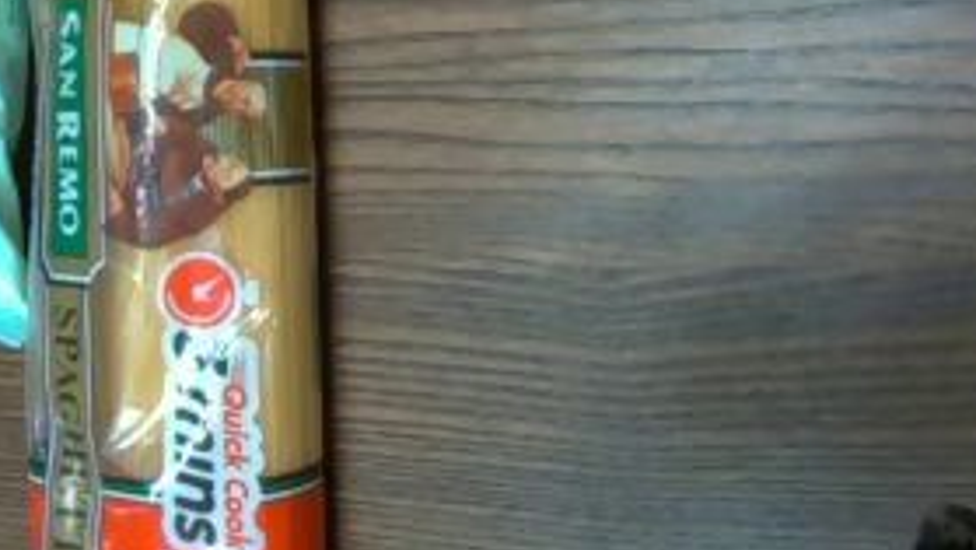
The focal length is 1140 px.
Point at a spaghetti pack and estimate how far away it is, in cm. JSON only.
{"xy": [173, 211], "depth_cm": 27.6}
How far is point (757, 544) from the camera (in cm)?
26.1
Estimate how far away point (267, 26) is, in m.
0.278
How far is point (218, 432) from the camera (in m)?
0.276
